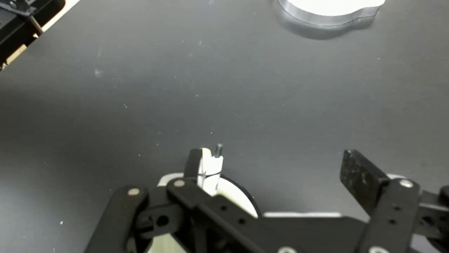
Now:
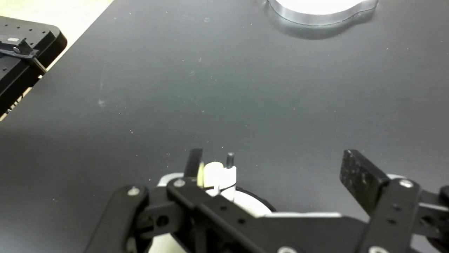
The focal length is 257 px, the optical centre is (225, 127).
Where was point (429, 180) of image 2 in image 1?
hidden
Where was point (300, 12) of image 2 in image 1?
[303, 10]
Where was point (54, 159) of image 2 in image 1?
[47, 123]
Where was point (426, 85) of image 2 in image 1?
[406, 99]
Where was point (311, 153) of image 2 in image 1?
[292, 149]
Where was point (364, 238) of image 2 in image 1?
on the gripper
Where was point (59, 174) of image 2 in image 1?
[52, 138]
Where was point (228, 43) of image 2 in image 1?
[229, 29]
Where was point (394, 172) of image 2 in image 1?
hidden
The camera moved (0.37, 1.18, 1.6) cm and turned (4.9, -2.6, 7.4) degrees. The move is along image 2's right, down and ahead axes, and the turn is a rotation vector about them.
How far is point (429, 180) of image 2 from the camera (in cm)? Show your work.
Match in image 1: hidden, so can't triangulate
Depth ~ 25.3 cm
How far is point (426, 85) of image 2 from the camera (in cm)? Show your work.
Match in image 1: (406, 99)
Lens distortion: small
Without the rotation = (406, 99) rotated by (-4.9, 2.6, -7.4) degrees = (418, 96)
Shift in y = 96 - 85 = 11 px
Pixels from centre = 96 - 127 = -31 px
Depth = (focal length * move down - pixels from centre * move ahead) / shift = (257 * 1.18 - (-31) * 1.6) / 11 = (303.26 - (-49.6)) / 11 = 352.86 / 11 = 32.1 cm
